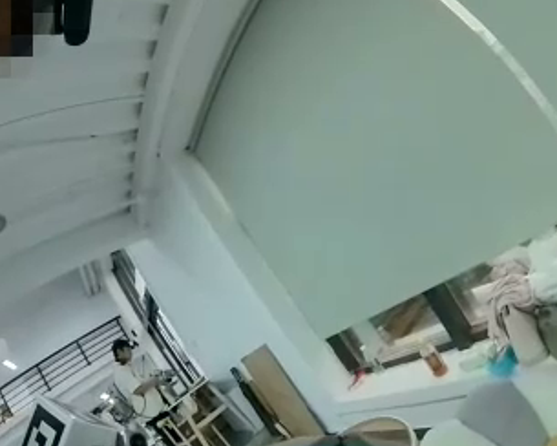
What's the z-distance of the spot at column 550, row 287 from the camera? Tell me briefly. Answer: It's about 2.0 ft away.
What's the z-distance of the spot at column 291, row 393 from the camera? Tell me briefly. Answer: It's about 6.3 ft away.
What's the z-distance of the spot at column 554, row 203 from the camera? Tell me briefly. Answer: It's about 2.3 ft away.
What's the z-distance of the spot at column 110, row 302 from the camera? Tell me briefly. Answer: It's about 22.1 ft away.
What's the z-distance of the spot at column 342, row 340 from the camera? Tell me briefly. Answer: It's about 6.0 ft away.
